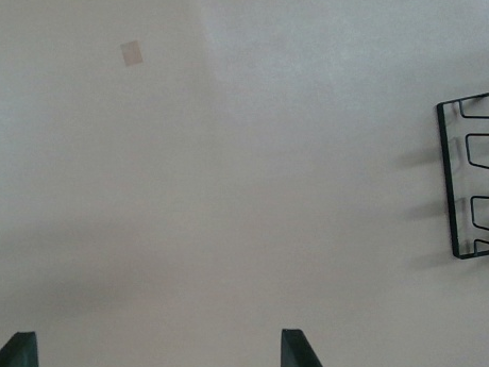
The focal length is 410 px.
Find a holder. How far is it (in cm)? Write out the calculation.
Location: (452, 183)
Endpoints: (479, 95), (479, 256)
Span in the image = 256 - 95 = 161 px
Real span ~ 22.9 cm
Distance from the camera = focal length * real span / span in the image = 410 * 22.9 / 161 = 58.3 cm
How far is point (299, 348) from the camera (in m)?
0.131
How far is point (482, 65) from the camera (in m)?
0.558
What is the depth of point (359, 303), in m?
0.597
